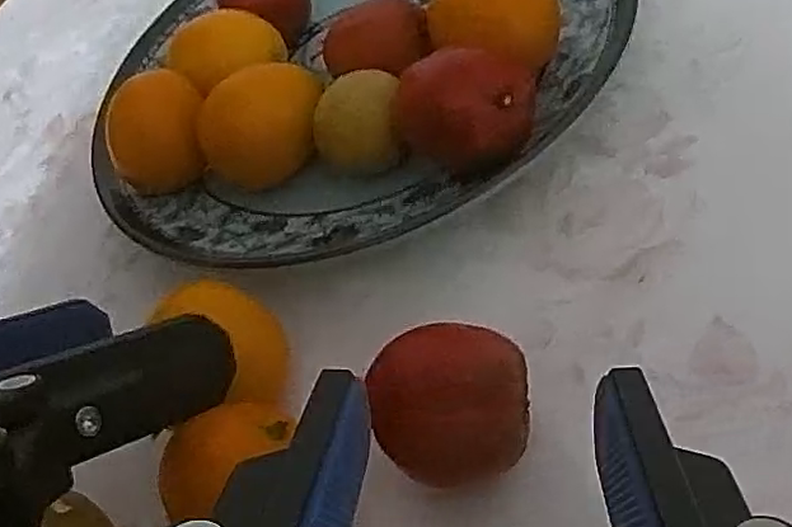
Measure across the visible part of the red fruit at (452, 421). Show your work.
True size ≈ 3.0 cm
Endpoints: (437, 322), (463, 484)
Apparent size = √((463 - 437)² + (484 - 322)²) = 164 px
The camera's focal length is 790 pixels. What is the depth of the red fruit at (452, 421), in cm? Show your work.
Distance = focal length · true size / apparent size = 790 · 3.0 / 164 = 14.5 cm
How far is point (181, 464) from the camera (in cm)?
13.3
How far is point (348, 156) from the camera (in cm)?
19.4
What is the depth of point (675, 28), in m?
0.222
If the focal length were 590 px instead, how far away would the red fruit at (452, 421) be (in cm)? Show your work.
Distance = focal length · true size / apparent size = 590 · 3.0 / 164 = 10.8 cm
